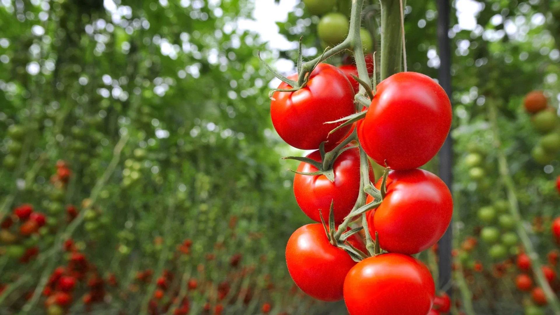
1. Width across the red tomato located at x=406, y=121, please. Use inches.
2.7 inches
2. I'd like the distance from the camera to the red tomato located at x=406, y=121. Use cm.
29.1 centimeters
